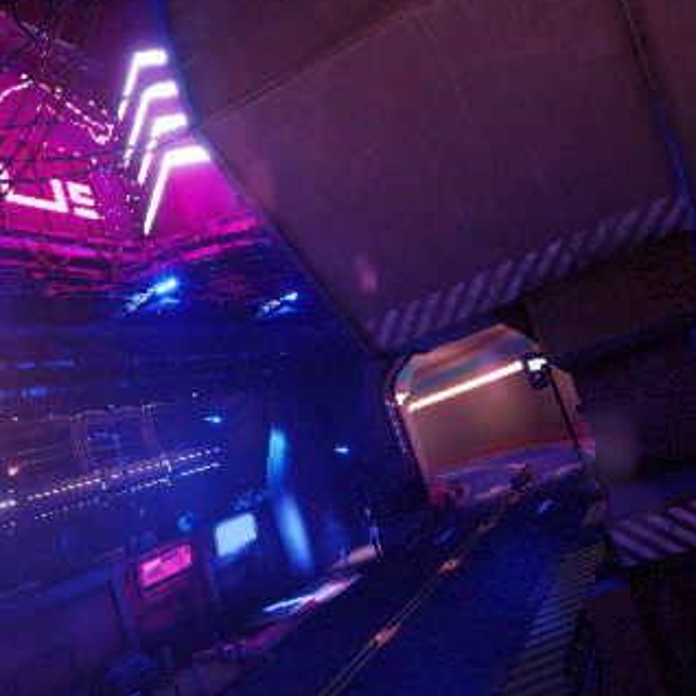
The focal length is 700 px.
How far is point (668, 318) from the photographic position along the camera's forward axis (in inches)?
408

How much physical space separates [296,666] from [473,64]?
2080 centimetres

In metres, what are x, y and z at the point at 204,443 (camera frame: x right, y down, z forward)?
(-8.96, 6.06, 46.84)

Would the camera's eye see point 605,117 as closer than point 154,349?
Yes

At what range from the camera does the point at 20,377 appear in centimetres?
2249

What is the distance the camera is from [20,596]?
26527mm

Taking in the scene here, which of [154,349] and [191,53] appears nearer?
[191,53]

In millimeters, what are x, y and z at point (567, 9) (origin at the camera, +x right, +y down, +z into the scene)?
(2753, -4204, 8274)

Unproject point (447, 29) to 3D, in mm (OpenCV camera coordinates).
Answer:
(1290, -4038, 8605)

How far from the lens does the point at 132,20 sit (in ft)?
163

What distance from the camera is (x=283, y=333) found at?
34.4 metres

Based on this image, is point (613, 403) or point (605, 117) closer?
point (605, 117)

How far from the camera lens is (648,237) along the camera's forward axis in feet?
34.0

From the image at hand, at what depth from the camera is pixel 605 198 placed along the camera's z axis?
32.7ft

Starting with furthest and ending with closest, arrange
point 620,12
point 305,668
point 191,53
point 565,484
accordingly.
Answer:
point 565,484
point 305,668
point 191,53
point 620,12

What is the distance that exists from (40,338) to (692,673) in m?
19.7

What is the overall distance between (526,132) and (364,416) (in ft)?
116

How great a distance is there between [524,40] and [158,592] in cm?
2887

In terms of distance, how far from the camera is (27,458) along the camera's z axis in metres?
35.9

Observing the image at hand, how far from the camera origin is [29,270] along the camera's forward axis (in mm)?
36231

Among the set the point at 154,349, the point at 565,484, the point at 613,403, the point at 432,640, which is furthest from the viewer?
the point at 565,484

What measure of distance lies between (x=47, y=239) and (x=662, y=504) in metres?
36.2

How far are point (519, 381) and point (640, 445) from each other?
60528 millimetres
